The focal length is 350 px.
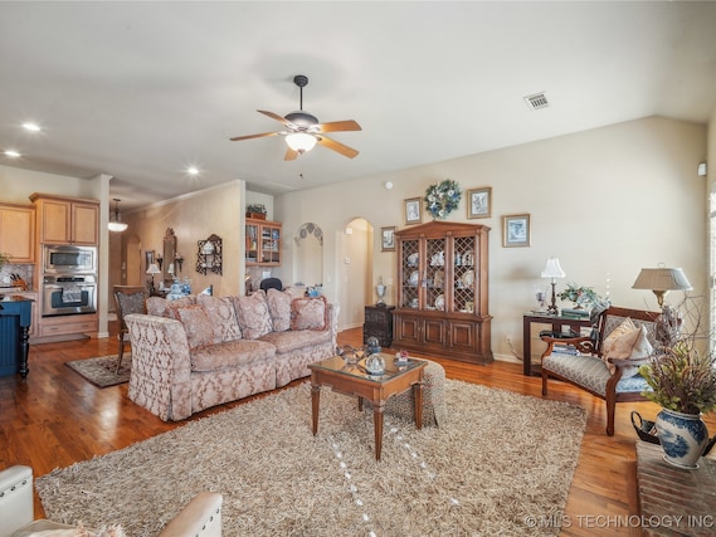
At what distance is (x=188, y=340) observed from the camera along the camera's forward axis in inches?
126

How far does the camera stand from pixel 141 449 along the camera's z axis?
95.2 inches

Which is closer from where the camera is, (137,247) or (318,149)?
(318,149)

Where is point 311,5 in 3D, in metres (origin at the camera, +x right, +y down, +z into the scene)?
(-0.30, -1.68, 2.21)

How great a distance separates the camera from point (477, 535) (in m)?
1.69

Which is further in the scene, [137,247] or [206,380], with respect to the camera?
[137,247]

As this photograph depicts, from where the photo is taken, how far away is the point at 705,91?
310 cm

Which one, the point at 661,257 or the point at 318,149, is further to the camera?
the point at 318,149

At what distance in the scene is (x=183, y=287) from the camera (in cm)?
470

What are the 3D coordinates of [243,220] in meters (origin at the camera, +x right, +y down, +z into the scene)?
(-2.22, -0.93, 6.67)

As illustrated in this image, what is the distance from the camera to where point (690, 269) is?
374 centimetres

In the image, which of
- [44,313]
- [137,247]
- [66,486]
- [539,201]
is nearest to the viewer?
[66,486]

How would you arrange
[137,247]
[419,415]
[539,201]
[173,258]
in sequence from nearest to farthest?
1. [419,415]
2. [539,201]
3. [173,258]
4. [137,247]

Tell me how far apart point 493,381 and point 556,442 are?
1.40 m

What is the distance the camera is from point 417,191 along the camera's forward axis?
5736mm

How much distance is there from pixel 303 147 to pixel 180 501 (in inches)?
109

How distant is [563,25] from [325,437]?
3.38 meters

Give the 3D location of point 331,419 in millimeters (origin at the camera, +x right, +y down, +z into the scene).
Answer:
(-226, 1267, 2909)

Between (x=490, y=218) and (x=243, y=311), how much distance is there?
11.8 feet

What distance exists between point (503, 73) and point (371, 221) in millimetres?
3537

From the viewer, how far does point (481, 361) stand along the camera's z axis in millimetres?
4691

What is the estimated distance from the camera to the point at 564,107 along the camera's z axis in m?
3.64

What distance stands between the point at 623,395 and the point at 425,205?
3.58 meters
